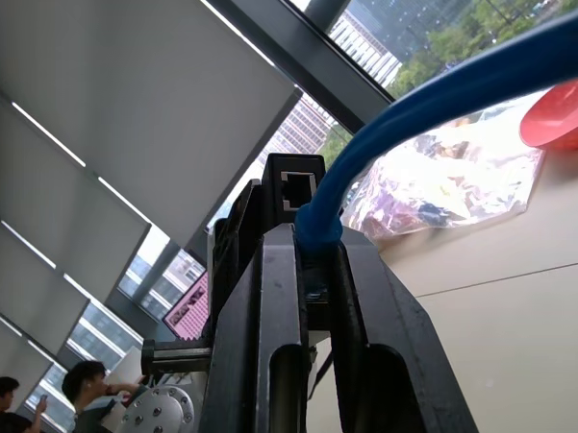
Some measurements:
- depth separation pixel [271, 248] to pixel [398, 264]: 18.3in
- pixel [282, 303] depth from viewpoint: 2.6in
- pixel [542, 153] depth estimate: 16.9in
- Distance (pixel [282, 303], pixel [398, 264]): 20.0in
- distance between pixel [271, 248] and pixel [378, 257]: 0.9in
